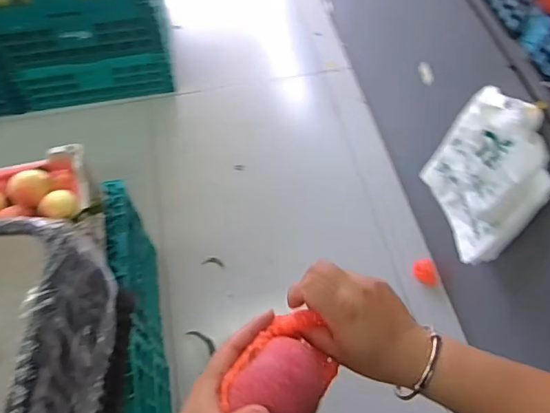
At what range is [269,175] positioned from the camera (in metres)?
1.64

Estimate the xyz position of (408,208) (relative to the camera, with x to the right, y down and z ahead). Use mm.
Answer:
(434, 8, 1521)

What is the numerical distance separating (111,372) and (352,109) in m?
1.23

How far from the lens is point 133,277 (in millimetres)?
1147

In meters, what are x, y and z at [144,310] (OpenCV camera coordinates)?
(-0.329, 0.260, 1.195)

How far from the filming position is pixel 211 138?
68.15 inches

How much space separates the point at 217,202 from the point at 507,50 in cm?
97.0

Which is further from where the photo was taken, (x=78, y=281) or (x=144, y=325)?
(x=144, y=325)

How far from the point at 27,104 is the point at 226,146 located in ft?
2.52

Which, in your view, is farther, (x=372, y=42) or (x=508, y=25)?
(x=372, y=42)

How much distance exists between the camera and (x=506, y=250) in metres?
1.06

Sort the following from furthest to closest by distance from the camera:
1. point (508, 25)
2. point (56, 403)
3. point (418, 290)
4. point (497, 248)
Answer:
point (418, 290)
point (497, 248)
point (508, 25)
point (56, 403)

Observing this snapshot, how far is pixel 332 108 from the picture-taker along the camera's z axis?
5.608ft

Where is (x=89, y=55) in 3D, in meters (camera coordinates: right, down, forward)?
(-0.626, -0.510, 1.597)

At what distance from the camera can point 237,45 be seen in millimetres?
2418

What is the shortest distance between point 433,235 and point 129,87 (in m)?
1.22

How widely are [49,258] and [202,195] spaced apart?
0.98m

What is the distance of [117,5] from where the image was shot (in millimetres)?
1462

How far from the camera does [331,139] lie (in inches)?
65.63

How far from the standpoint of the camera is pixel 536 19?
0.83 meters

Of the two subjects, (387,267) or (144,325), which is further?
(387,267)

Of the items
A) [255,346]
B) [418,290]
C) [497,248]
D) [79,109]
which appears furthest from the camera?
[79,109]

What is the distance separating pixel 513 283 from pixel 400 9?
2.570ft
